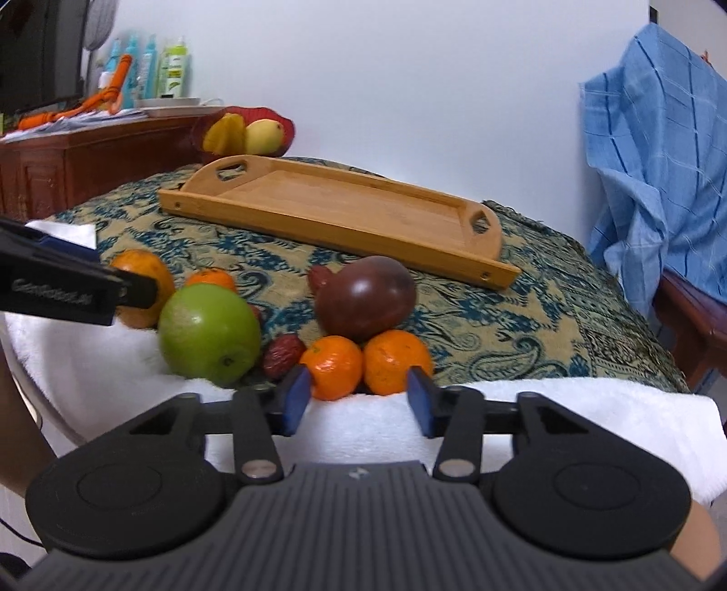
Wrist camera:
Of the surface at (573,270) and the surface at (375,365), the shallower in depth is the surface at (375,365).
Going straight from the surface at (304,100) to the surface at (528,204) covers 0.62 meters.
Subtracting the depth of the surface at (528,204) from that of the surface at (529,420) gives -0.68 meters.
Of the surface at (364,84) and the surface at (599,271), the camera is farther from the surface at (364,84).
